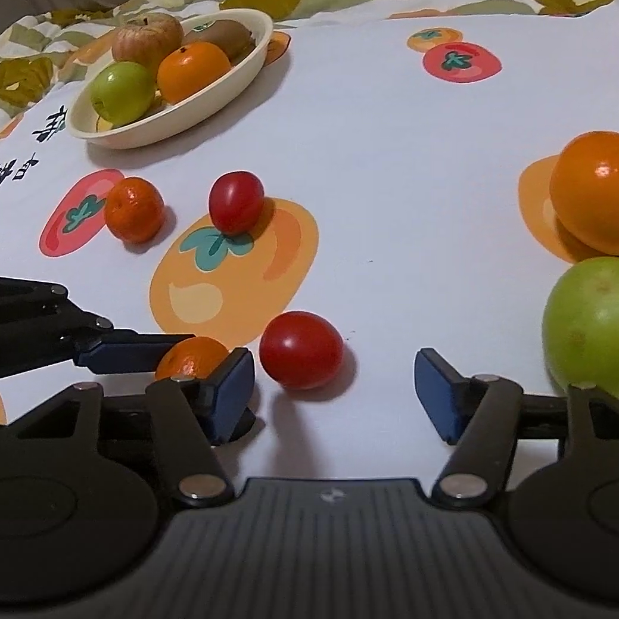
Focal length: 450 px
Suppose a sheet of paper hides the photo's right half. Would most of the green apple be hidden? Yes
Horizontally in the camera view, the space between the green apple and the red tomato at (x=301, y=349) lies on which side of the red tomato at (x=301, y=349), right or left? Right
